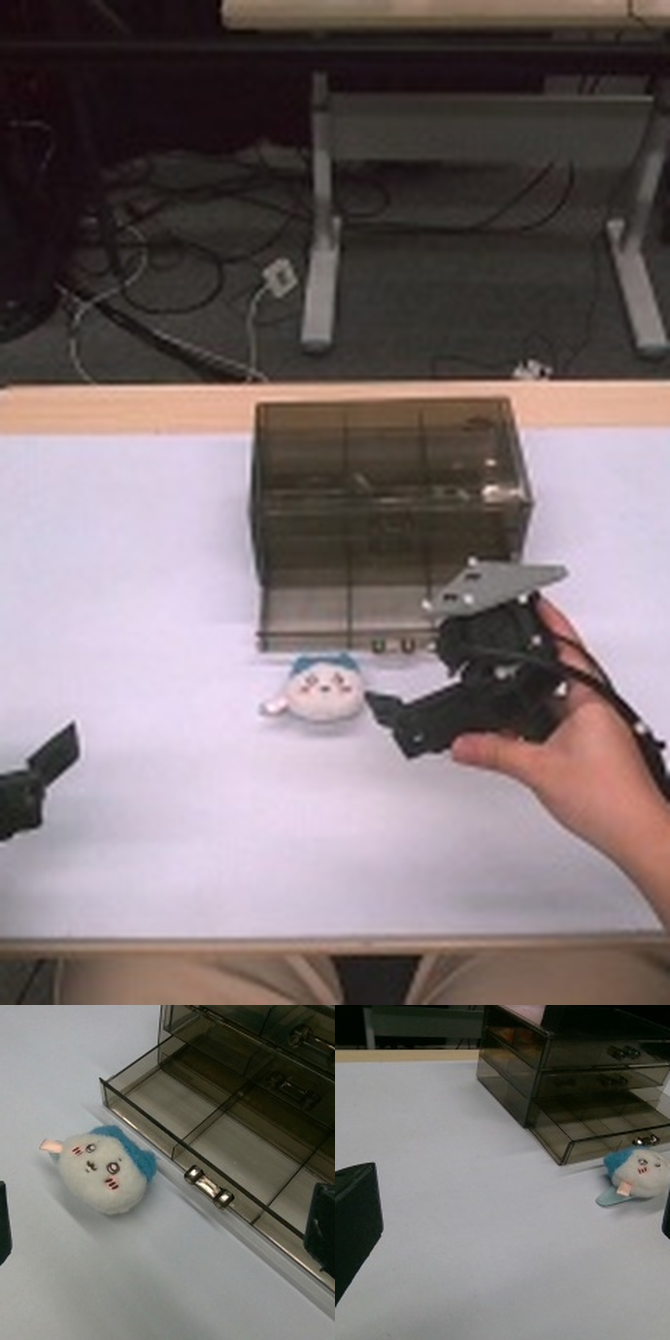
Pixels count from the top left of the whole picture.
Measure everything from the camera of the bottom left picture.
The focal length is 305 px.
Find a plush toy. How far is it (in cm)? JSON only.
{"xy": [108, 1173], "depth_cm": 18.6}
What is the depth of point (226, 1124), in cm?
24.5
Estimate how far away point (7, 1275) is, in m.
0.190
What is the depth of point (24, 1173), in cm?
22.7
